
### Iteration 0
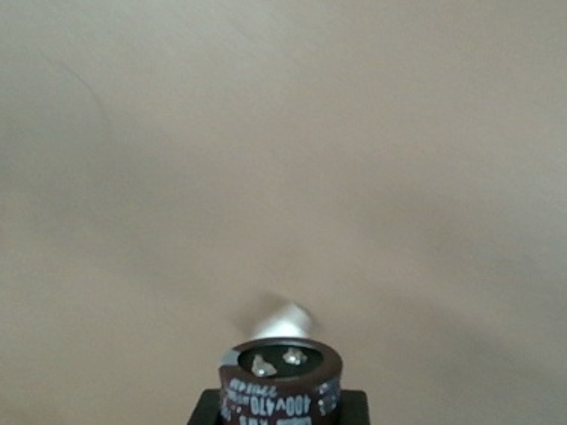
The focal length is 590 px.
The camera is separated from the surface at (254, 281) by 0.304 m.

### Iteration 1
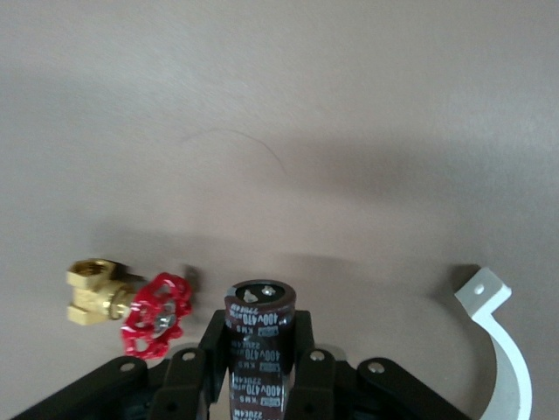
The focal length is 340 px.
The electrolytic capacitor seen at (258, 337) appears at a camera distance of 0.130 m.
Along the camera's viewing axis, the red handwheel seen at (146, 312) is 0.180 m out.
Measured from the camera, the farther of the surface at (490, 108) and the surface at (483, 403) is the surface at (483, 403).

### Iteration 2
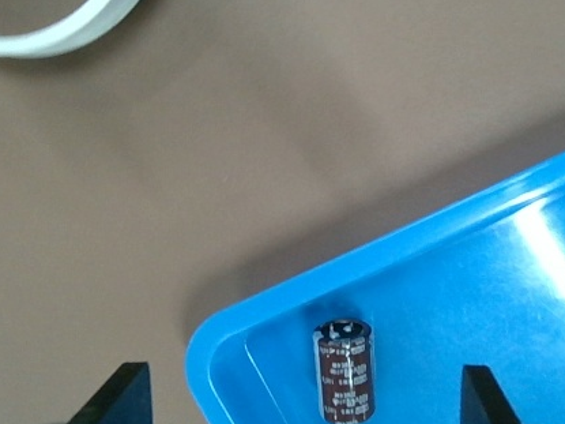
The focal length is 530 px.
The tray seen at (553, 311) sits 0.261 m from the camera.
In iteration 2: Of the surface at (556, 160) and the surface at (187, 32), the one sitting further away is the surface at (187, 32).

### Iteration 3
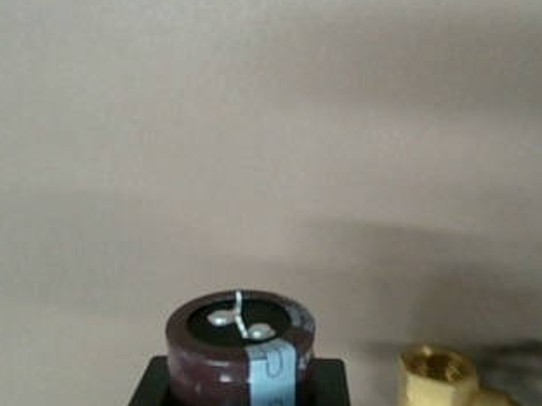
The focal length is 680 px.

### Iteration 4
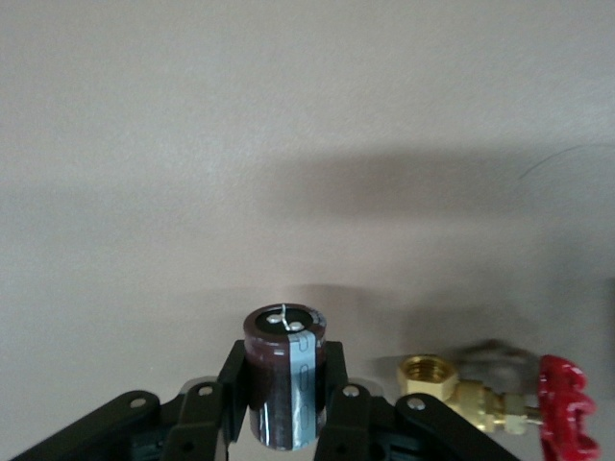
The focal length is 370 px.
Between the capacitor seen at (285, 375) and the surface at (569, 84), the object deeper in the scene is the surface at (569, 84).
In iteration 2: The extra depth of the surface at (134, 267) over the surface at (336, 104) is 0.041 m.
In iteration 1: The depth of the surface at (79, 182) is 0.208 m.
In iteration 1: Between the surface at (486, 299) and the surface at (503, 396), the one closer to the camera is the surface at (486, 299).
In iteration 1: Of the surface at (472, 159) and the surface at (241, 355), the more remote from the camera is the surface at (472, 159).
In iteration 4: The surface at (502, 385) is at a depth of 0.181 m.
